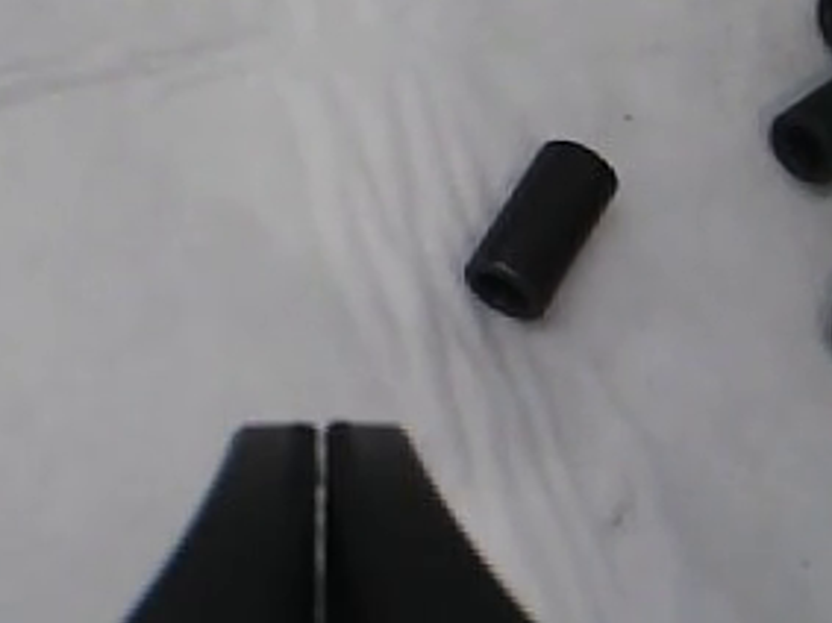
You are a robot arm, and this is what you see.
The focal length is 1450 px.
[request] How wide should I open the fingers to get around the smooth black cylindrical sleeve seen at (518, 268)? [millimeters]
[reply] 17 mm
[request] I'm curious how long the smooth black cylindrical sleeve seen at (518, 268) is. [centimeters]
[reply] 3.7 cm
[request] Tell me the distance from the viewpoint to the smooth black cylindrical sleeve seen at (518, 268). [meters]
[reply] 0.275 m
